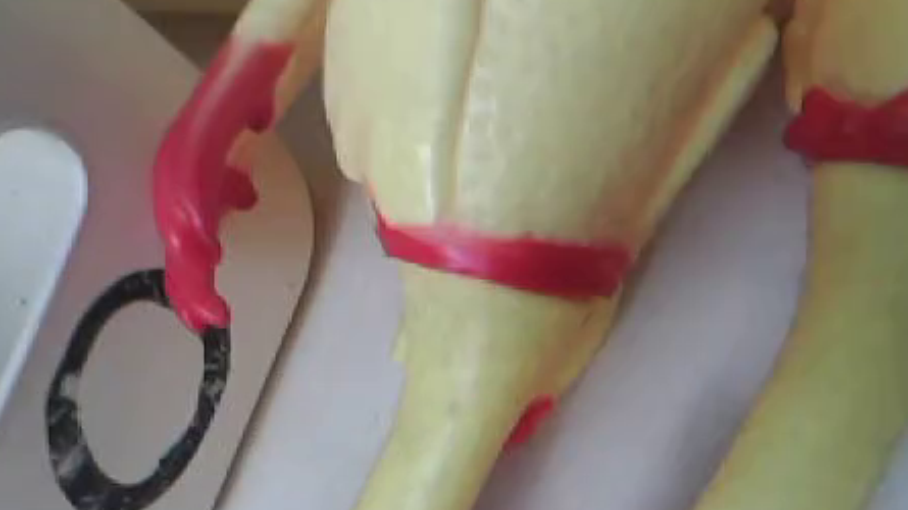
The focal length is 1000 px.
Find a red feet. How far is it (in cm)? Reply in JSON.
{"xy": [198, 186], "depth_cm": 18.8}
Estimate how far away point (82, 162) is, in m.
0.22
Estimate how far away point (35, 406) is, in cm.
22.3
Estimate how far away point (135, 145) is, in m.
0.23
